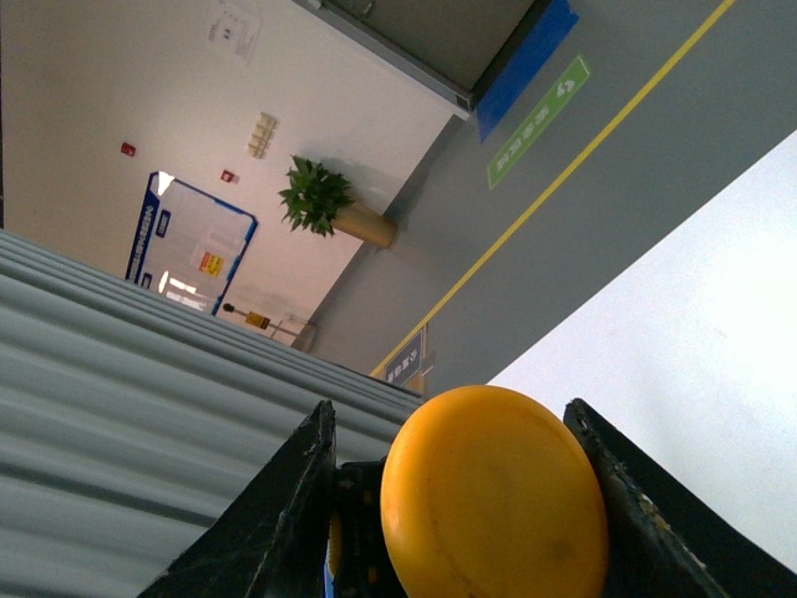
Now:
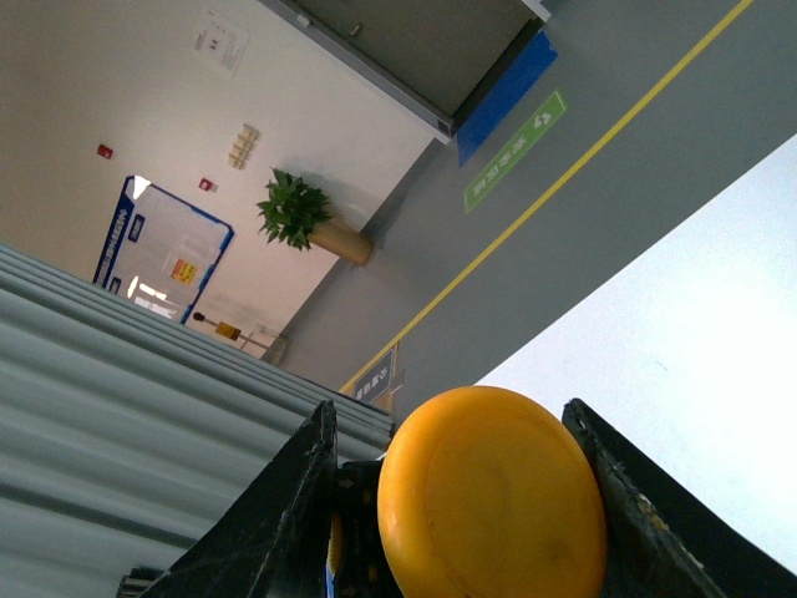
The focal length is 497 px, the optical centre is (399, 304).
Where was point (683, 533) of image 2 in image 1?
on the gripper
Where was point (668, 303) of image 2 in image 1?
[723, 266]
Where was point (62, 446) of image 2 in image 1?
[107, 439]
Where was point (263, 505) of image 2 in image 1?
on the gripper
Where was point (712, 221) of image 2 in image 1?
[772, 174]
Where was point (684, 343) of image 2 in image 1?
[744, 308]
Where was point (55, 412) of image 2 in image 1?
[98, 407]
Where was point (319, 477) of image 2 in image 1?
on the gripper
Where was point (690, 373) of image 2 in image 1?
[753, 340]
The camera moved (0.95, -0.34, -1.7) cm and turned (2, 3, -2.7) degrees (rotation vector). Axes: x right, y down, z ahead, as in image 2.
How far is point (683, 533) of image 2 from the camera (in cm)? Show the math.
Same point in image 1: it moves with the camera, so can't triangulate
Depth ≈ 6.4 cm
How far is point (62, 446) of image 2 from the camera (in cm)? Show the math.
Same point in image 1: (107, 439)
Lens distortion: small
Without the rotation = (107, 439) rotated by (-2, -3, 2.7) degrees = (61, 448)
Parallax in y = 448 - 446 = 2 px, too small to triangulate
Depth ≈ 150.7 cm
